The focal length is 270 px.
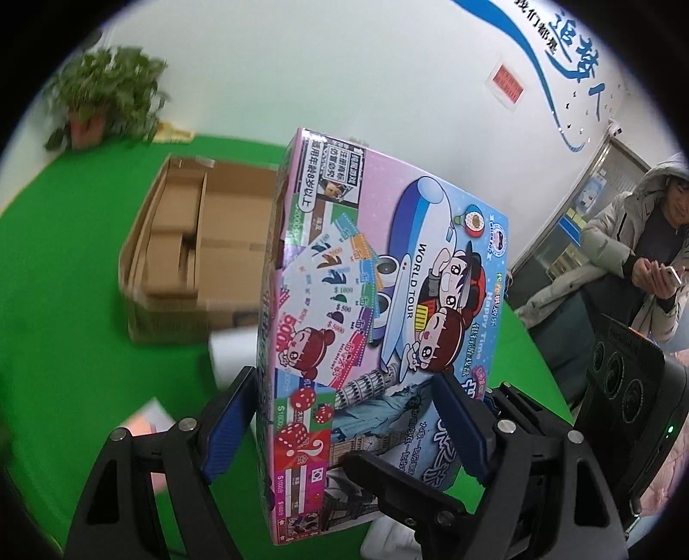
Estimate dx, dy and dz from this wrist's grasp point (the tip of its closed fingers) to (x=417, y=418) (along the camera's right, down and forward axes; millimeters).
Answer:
(33, 20, -23)

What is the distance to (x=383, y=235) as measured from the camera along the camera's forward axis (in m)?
0.088

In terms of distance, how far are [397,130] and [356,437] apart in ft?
3.689

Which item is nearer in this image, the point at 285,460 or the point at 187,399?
the point at 285,460

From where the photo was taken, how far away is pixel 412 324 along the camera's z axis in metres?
0.098

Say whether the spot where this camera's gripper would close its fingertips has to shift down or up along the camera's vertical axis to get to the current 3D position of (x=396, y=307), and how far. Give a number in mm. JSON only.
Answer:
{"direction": "up", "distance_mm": 31}

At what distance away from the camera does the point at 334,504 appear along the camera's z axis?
0.324 feet

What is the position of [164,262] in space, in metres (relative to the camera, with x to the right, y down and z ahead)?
(-0.219, -0.041, 0.265)

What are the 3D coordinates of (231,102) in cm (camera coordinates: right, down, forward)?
(-38.3, -65.2, 65.0)

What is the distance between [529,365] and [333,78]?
3.454 ft

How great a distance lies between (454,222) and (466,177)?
1.408m

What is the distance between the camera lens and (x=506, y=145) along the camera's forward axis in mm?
1087

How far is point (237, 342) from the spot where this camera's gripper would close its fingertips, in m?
0.141

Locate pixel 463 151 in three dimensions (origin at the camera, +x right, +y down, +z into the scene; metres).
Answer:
(0.589, -0.717, 1.078)

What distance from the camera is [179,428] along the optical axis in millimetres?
67

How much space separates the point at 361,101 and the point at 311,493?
106.6 cm

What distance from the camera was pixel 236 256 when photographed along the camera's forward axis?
14.95 inches

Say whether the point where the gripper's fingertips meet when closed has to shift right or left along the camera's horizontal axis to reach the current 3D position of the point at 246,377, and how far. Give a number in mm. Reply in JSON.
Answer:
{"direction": "left", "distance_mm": 41}

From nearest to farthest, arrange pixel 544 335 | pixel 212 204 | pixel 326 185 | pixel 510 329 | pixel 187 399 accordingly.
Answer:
pixel 326 185 → pixel 187 399 → pixel 212 204 → pixel 510 329 → pixel 544 335

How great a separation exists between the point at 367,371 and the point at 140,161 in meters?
0.736

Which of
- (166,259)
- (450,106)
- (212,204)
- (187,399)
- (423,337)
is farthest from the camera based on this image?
(450,106)

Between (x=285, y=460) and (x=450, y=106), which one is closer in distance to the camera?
(x=285, y=460)

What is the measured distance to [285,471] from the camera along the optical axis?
0.085m

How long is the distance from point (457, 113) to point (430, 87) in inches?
7.90

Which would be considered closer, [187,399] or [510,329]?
[187,399]

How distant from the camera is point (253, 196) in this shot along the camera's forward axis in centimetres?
49.9

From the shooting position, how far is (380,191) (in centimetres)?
8.5
